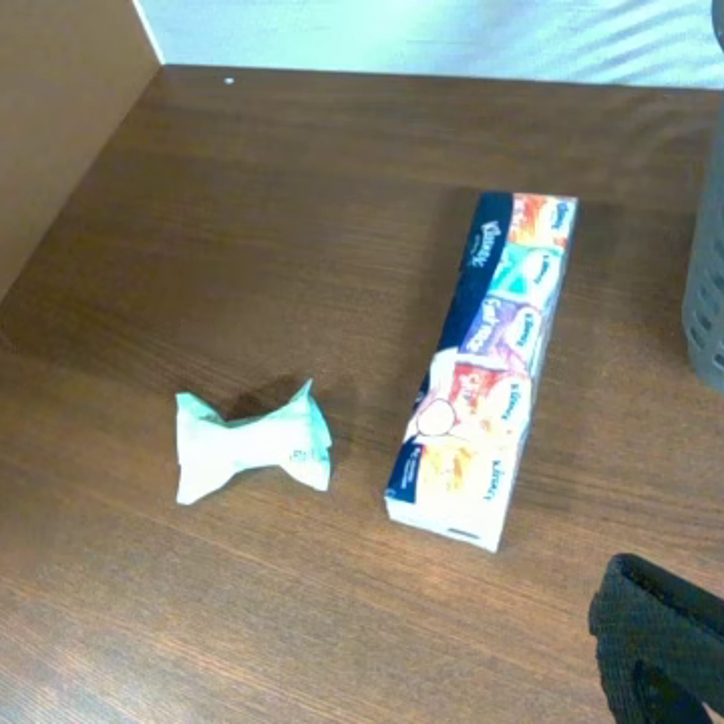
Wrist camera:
| the colourful long box near (449, 489) L/R of the fingertips | Right. |
| the colourful long box near (449, 489) along-axis offset from fingertips | 26.0 cm. |
